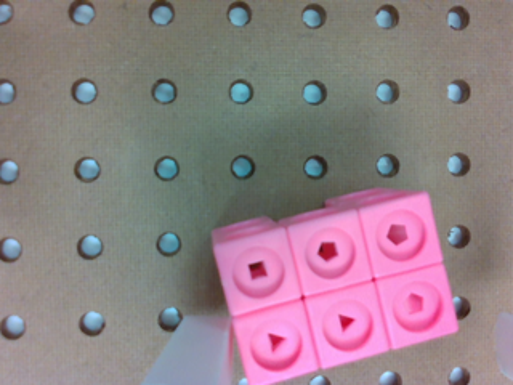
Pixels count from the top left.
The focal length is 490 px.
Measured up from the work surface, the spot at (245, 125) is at 0.0in.
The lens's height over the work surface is 6.6in.
